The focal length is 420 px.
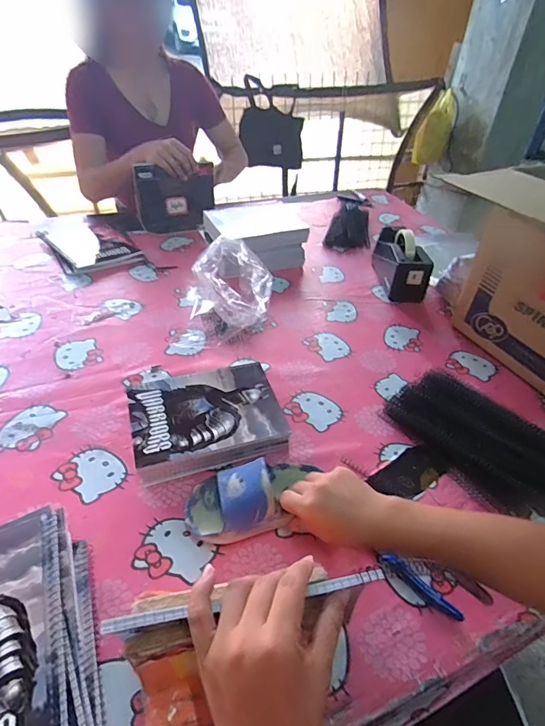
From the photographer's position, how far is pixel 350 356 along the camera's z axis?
0.748m

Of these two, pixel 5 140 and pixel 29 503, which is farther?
pixel 5 140

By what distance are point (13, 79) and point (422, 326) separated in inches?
61.52

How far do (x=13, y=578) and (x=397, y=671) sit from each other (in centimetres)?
36.1

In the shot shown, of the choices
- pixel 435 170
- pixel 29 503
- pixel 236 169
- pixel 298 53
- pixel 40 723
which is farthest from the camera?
pixel 435 170

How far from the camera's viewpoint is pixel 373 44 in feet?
6.190

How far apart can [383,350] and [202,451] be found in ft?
1.349

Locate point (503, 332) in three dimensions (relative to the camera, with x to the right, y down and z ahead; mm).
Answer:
(410, -54, 722)

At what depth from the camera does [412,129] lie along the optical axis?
2.122 m

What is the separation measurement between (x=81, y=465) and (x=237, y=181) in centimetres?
164.8

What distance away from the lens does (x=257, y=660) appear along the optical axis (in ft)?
0.789

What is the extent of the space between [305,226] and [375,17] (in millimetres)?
1527

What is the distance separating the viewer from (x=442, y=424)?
0.589 m

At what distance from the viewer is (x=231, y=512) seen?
463mm

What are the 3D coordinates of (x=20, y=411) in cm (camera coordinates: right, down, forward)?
(-36.6, 7.2, 61.9)

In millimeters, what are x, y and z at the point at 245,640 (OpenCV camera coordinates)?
(-16, 167, 250)

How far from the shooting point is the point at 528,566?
1.114 ft

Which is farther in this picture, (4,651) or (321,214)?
(321,214)

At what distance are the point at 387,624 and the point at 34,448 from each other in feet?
1.594

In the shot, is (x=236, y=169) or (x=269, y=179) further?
(x=269, y=179)

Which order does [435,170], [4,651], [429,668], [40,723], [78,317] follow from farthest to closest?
[435,170] → [78,317] → [429,668] → [4,651] → [40,723]

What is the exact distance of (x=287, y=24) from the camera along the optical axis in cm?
164.5

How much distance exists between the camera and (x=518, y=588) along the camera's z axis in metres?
0.348
